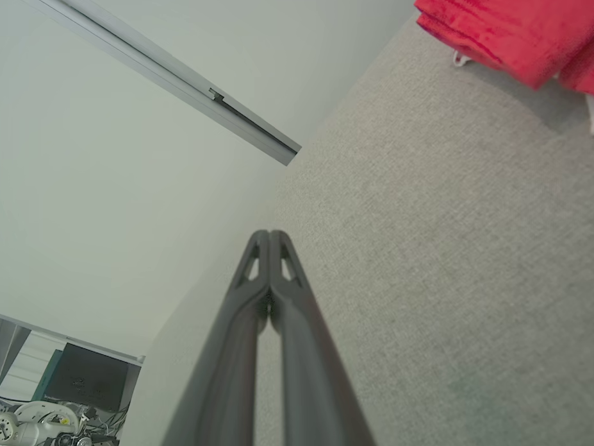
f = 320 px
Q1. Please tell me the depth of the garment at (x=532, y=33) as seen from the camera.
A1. about 14.5 cm

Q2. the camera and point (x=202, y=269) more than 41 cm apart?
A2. yep

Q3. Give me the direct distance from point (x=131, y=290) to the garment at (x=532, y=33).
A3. about 110.9 cm

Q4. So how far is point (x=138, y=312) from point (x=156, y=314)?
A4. about 6.1 cm

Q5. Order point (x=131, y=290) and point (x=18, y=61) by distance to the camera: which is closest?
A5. point (x=18, y=61)

